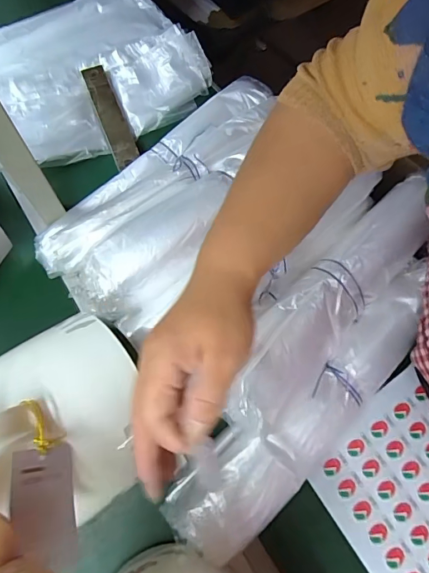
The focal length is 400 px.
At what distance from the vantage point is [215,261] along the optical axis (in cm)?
29.3

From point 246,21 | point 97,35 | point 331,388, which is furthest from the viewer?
point 246,21

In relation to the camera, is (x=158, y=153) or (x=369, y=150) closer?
(x=369, y=150)

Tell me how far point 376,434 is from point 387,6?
421 millimetres

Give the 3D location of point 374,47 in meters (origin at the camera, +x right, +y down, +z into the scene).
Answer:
(0.112, -0.169, 0.264)

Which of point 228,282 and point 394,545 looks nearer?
point 228,282

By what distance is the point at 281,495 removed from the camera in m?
0.447

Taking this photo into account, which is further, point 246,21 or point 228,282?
point 246,21

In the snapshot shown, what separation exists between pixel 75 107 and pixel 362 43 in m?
0.465

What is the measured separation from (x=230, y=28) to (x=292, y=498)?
1140mm

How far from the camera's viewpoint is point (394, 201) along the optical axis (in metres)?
0.487

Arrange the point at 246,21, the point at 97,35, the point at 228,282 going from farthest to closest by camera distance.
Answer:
the point at 246,21 > the point at 97,35 > the point at 228,282

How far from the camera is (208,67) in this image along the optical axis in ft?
2.000

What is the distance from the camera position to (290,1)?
104.8cm

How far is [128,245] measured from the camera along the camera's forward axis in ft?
1.395

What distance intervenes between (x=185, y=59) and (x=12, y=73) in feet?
1.011

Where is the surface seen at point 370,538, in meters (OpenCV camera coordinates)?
(0.151, 0.239, 0.471)

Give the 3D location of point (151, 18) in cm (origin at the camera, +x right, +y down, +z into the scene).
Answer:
(-11.9, -50.7, 66.5)

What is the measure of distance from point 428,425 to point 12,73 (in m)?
0.781

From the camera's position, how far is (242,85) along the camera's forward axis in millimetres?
575

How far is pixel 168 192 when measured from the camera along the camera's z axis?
1.529 ft

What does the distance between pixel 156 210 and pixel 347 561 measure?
0.400 metres

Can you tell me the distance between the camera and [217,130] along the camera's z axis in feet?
1.710
